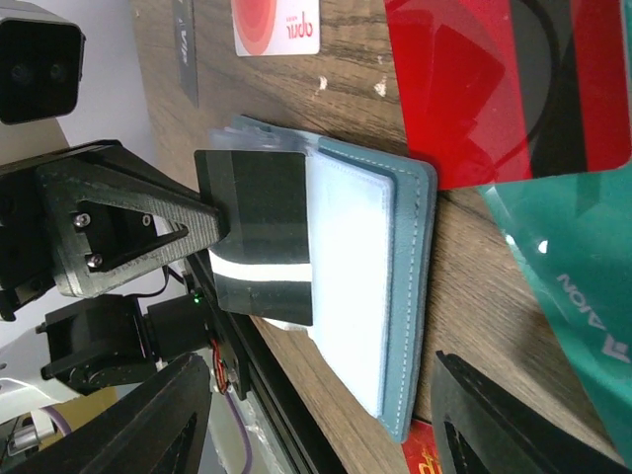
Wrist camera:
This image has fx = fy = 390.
Is the robot's tool lined up with the glossy red card seen at [512, 84], allowing 5 centimetres of error?
Answer:
No
What's the approach-axis offset to the black card seen at [185, 71] from the fingertips? In cm, please. Don't use digits.
Answer:
Twenty-six centimetres
how far left or right do the fingers have to go to be in line with the black card seen at [185, 71]
In cm, please. Don't use digits.
Answer:
Left: eleven centimetres
how far ahead along the gripper direction is the white card seen at [269, 27]
In cm, please. Don't use digits.
Answer:
Twelve centimetres
The black card seen at [185, 71]: does the gripper go up or down in its camera picture to point straight at it?
Answer:
Up
If I wanted my jaws lined up with the white card seen at [269, 27], how far would I slide sideways? In cm, please. Don't use digits.
Answer:
Left: two centimetres
